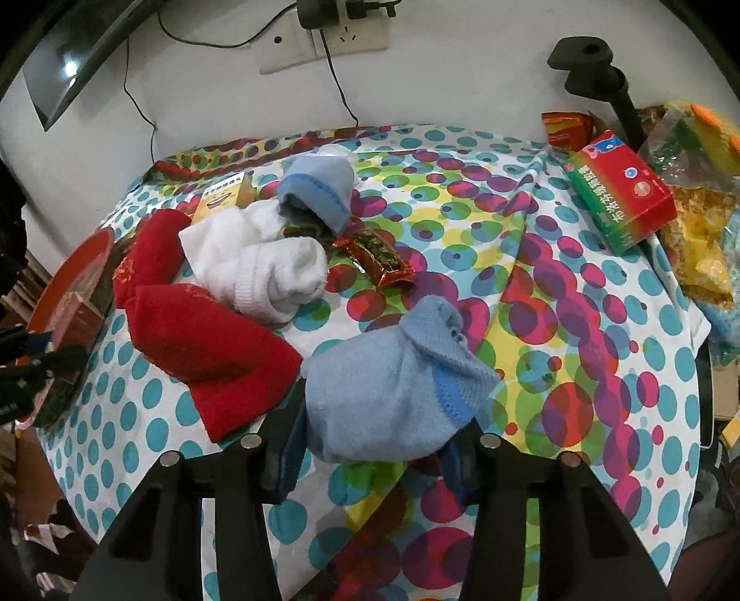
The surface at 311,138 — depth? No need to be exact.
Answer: Approximately 317mm.
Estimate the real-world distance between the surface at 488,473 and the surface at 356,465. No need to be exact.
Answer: Approximately 65mm.
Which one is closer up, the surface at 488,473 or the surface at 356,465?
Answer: The surface at 488,473.
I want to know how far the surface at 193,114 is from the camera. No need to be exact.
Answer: Approximately 304mm.
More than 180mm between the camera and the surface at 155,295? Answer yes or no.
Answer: No.
